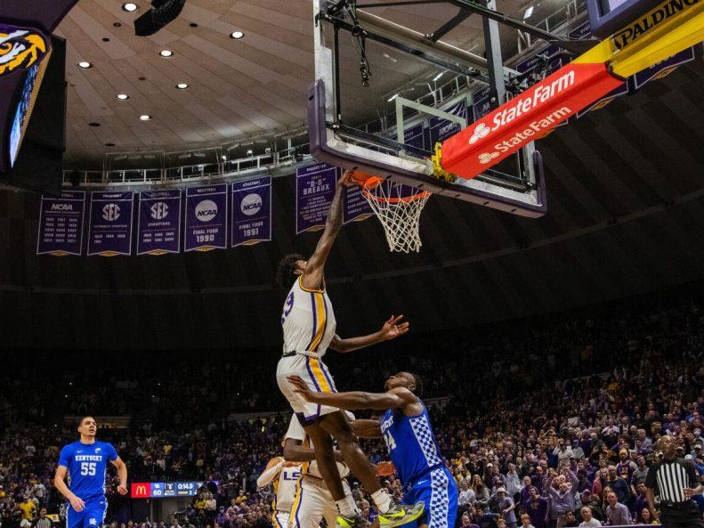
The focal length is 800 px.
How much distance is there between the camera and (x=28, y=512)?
22.7 meters

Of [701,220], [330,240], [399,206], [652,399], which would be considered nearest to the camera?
[330,240]

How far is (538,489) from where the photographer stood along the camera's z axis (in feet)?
51.2

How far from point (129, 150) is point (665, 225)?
54.0 feet

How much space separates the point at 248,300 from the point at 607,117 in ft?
52.5

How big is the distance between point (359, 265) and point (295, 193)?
23.0ft

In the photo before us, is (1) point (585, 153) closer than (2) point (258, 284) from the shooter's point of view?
Yes

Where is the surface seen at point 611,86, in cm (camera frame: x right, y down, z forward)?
(218, -148, 688)

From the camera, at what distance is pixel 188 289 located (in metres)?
30.9

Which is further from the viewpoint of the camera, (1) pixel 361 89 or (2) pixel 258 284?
(2) pixel 258 284

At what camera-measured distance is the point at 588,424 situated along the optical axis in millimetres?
19881

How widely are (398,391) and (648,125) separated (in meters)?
17.9

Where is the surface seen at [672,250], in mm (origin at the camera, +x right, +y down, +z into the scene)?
(9678, -388, 24639)

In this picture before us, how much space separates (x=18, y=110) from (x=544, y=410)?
16.3 meters

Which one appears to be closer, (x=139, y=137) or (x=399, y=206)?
(x=399, y=206)

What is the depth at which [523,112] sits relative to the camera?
24.7ft

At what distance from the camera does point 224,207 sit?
22.5 meters

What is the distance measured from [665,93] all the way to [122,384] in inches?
951

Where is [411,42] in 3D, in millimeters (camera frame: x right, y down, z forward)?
(638, -2387, 8767)

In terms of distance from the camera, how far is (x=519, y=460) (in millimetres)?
17813

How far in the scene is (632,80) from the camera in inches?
543

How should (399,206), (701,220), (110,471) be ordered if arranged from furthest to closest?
(110,471), (701,220), (399,206)

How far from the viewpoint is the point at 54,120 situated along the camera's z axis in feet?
47.4
